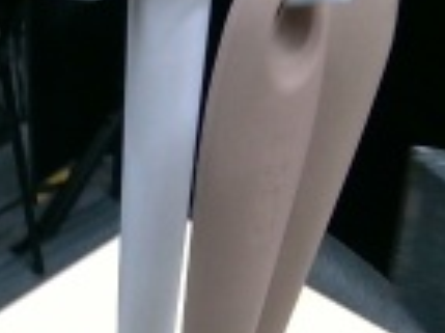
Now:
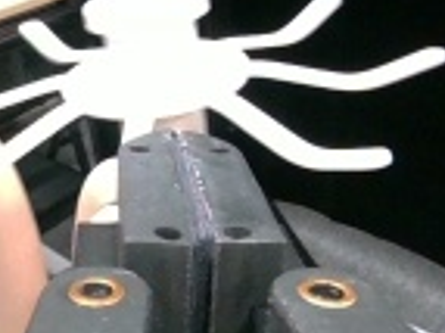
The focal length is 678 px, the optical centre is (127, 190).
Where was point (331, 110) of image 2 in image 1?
hidden
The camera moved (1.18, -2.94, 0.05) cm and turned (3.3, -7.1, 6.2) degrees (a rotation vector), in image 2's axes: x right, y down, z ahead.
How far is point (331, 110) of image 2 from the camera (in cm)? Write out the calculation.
In image 1: hidden, so can't triangulate
Depth by eye ≈ 150.0 cm
